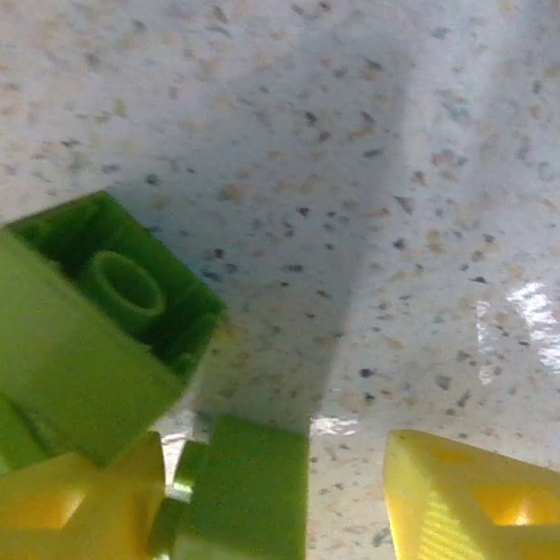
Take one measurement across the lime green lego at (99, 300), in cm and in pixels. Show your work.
Real span ≈ 3.5 cm
Edge pixels: (10, 398), (155, 240)
Span in pixels = √((155 − 10)² + (398 − 240)²) = 214 px
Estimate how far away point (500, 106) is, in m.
0.083
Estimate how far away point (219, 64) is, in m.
0.085
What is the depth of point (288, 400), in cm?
10.1
